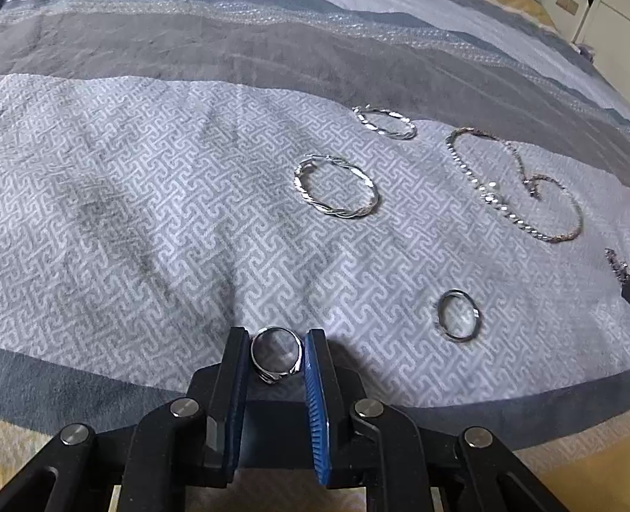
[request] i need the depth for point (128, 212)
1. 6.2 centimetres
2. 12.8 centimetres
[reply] 2
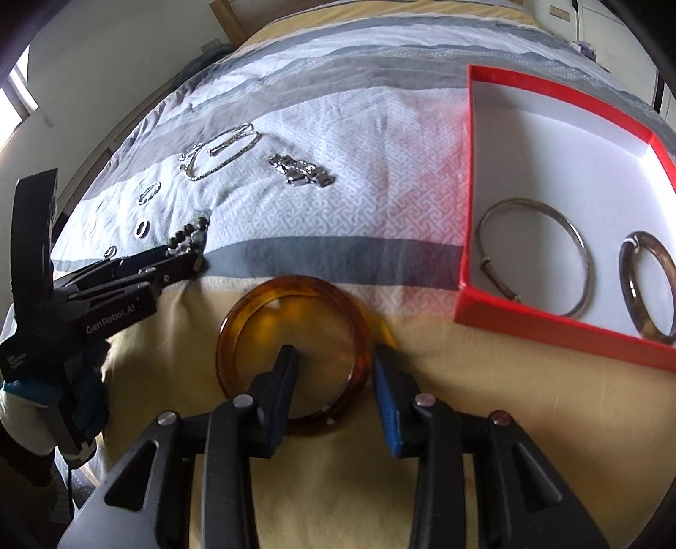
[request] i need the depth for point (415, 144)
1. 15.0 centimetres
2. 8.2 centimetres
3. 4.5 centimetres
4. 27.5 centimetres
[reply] 1
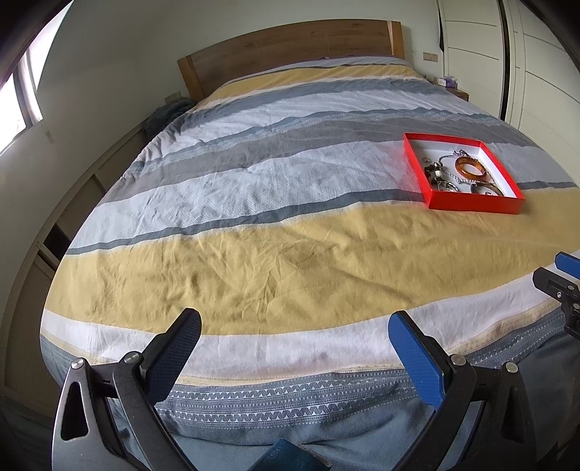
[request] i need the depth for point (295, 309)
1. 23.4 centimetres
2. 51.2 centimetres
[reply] 1
